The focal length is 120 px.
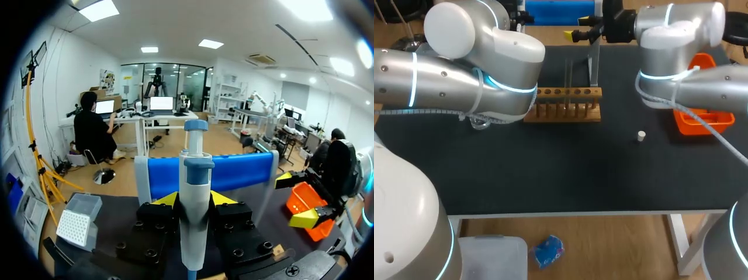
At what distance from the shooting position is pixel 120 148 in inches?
85.11

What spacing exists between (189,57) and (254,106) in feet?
11.660

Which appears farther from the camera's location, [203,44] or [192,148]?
[203,44]

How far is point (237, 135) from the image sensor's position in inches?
129.11

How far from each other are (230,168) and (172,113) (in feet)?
5.597

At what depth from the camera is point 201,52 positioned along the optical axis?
3.523 m

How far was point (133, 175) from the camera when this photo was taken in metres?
1.581

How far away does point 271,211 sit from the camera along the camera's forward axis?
379mm

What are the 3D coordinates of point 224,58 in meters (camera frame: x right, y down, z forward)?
(1.178, -3.270, 3.679)

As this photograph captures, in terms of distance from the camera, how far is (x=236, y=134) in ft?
10.945

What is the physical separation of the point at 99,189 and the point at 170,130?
2.359 meters

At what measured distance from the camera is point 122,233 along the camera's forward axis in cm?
26.0

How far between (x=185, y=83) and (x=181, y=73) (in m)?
0.520

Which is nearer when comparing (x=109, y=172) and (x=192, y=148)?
(x=192, y=148)

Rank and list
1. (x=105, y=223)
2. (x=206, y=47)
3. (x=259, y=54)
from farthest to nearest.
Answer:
1. (x=206, y=47)
2. (x=259, y=54)
3. (x=105, y=223)

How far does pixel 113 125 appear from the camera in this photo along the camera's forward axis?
2.779m

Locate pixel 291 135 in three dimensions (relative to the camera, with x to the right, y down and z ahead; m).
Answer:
(1.718, -0.173, 1.669)

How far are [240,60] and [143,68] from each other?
405.5 centimetres

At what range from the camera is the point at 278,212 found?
36.9 centimetres

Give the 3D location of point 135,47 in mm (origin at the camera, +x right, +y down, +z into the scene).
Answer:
(-1953, -3361, 2836)

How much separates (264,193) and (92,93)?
1608 mm

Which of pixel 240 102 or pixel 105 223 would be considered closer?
pixel 105 223

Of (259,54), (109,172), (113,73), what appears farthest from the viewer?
(113,73)
